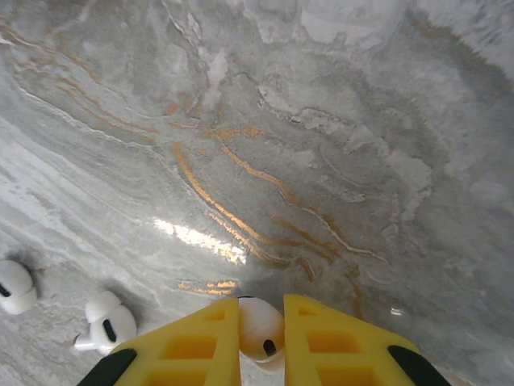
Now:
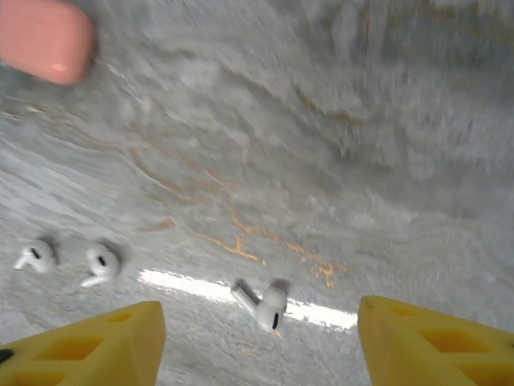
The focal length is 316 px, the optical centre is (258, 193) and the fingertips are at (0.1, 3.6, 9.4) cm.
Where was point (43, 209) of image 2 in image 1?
[17, 213]
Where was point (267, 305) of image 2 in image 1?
out of view
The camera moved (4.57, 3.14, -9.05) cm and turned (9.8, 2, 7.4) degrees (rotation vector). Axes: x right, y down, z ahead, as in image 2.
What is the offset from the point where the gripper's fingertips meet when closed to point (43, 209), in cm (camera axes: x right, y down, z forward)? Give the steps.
In image 1: (17, 213)
Lens distortion: small
Without the rotation = (17, 213) rotated by (-9.8, -2, -7.4) degrees = (-1, 304)
Parallax in y = 304 - 209 = 95 px
Pixels from centre = 304 - 193 = 111 px
Depth = (focal length * move down - pixels from centre * move ahead) / parallax = (316 * 3.14 - 111 * (-9.05)) / 95 = (992.24 - (-1004.55)) / 95 = 1996.79 / 95 = 21.0 cm
Right of the camera: about -14.5 cm
Down from the camera: about 1.1 cm
From the fingertips = (right, down, depth) - fingertips = (-14.5, 1.1, 21.0) - (0.1, 3.6, 9.4) = (-14.6, -2.5, 11.6) cm
Would closing now pinch that exact spot? no
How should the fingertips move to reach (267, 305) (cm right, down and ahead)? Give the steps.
In image 1: out of view, so can't triangulate
Depth: about 16.9 cm
Right of the camera = (x - centre x) * depth / focal length = (267 - 258) * 16.9 / 316 = 0.5 cm
Down from the camera = (y - centre y) * depth / focal length = (305 - 193) * 16.9 / 316 = 6.0 cm
From the fingertips = (right, down, depth) - fingertips = (0.5, 6.0, 16.9) - (0.1, 3.6, 9.4) = (0.4, 2.4, 7.5) cm
Would closing now pinch that exact spot? no
